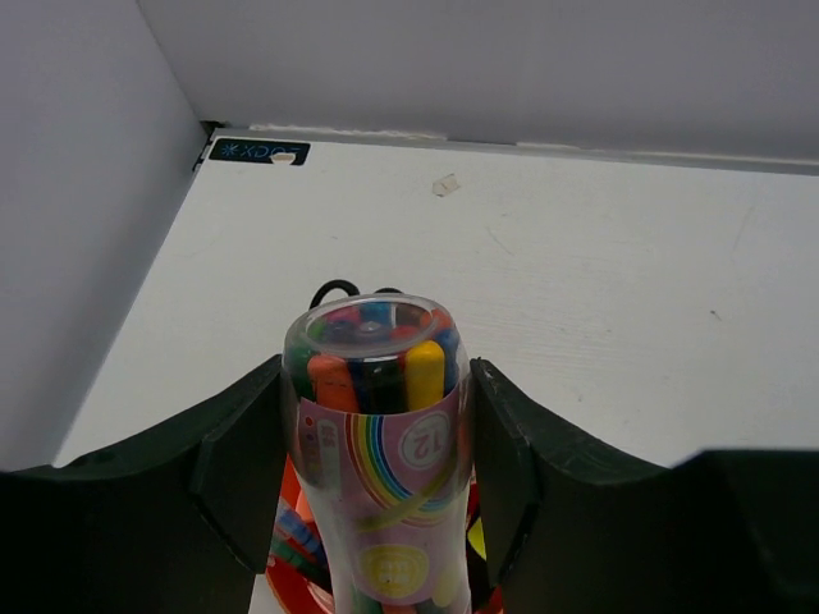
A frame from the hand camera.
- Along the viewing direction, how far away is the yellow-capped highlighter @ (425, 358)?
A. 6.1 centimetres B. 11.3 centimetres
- B
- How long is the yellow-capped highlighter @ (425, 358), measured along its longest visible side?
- 1.5 centimetres
